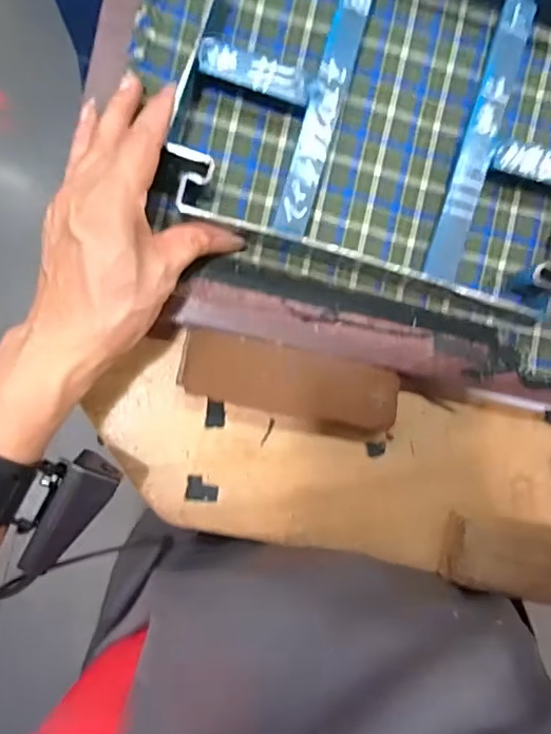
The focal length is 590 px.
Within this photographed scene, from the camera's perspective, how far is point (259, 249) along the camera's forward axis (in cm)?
37.5

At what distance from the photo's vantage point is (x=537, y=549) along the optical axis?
0.404 m

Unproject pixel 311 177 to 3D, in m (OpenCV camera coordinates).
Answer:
(0.022, -0.113, 0.351)

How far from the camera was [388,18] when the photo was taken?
0.380m

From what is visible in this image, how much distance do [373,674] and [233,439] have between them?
7.30 inches

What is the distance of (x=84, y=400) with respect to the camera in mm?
402

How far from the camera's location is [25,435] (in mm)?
305

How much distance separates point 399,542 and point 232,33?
1.184 feet

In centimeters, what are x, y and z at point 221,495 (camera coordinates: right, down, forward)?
(-3.8, 9.0, 41.4)

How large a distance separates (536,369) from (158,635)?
0.284 meters

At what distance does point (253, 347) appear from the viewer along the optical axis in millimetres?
388

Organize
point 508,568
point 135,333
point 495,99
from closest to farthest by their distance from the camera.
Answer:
1. point 135,333
2. point 495,99
3. point 508,568

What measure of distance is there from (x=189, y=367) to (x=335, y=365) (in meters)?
0.096

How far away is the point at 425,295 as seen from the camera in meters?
0.387

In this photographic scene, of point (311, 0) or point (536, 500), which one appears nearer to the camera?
point (311, 0)

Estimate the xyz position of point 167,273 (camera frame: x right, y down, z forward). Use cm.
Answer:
(-6.1, -5.2, 33.1)

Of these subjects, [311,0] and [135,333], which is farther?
[311,0]

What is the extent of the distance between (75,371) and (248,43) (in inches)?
9.11

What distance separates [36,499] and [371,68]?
13.14 inches

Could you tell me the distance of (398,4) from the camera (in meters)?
0.382

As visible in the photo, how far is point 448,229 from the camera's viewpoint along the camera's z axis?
361mm

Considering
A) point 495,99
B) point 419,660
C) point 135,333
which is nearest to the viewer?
point 419,660

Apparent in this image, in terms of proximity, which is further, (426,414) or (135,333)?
(426,414)
